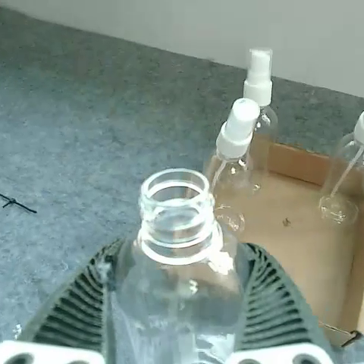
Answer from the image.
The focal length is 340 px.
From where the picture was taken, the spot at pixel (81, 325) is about 0.085 m away.
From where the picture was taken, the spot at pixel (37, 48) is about 0.553 m away.
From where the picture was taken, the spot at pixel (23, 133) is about 0.435 m away.
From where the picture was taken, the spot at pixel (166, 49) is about 0.528 m away.
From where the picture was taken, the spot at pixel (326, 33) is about 0.395 m away.
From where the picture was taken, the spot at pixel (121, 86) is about 0.476 m away.
